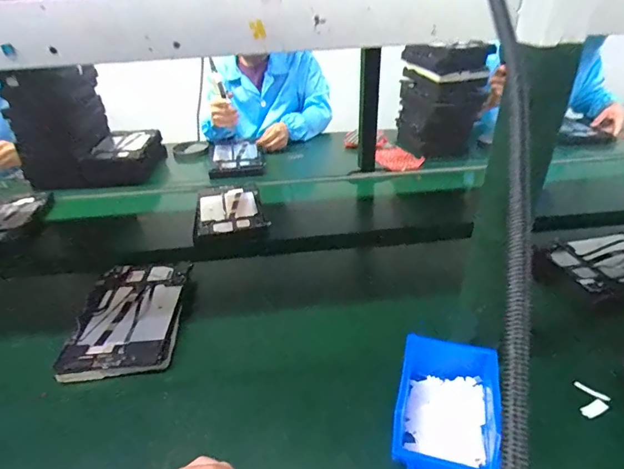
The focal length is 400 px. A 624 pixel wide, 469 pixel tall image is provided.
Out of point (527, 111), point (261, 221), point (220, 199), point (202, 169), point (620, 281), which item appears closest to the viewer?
point (620, 281)

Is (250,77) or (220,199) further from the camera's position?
(250,77)

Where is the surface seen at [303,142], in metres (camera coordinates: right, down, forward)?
(-0.028, -0.302, 1.332)

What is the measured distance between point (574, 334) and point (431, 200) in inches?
23.29

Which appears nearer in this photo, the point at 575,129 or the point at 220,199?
the point at 220,199

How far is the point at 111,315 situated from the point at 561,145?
1356 mm

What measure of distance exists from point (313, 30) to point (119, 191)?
937mm

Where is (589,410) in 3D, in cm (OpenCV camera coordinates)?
(33.8, 21.4, 49.3)

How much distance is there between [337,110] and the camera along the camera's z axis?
1.62 m

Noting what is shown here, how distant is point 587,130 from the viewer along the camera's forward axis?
1.27 m

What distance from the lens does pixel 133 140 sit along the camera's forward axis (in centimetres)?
125.0

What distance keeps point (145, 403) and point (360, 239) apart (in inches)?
19.03

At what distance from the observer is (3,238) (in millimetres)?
896

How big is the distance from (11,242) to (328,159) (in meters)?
0.88

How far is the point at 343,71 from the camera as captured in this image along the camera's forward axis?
148.6 centimetres

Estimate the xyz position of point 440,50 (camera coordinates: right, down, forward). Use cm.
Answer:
(33.6, -48.1, 105.8)

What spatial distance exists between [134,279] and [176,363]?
225 mm

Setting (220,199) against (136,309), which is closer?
(136,309)

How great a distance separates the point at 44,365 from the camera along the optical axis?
58.1 cm

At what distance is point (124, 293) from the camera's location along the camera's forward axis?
69.4 centimetres

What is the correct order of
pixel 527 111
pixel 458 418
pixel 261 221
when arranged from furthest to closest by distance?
pixel 261 221 > pixel 527 111 > pixel 458 418

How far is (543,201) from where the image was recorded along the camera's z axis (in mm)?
1216

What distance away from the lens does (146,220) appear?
1.05m
